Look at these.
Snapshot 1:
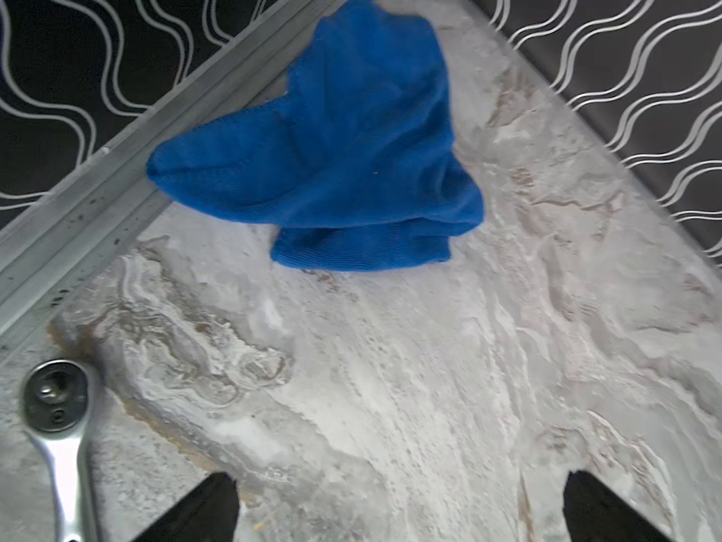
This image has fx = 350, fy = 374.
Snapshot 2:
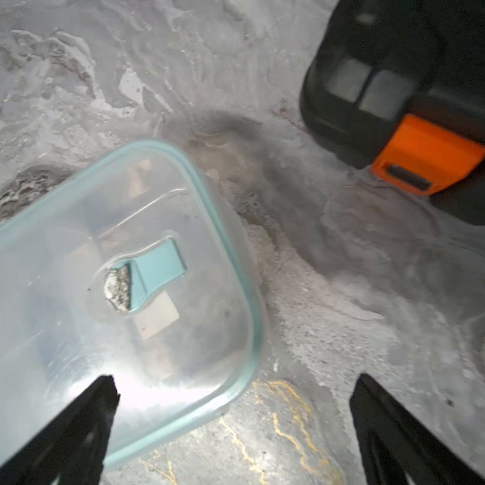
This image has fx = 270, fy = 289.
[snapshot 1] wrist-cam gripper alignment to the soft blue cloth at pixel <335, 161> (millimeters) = 43 to the left / 60 up
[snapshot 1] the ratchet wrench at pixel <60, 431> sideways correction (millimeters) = 153 to the left
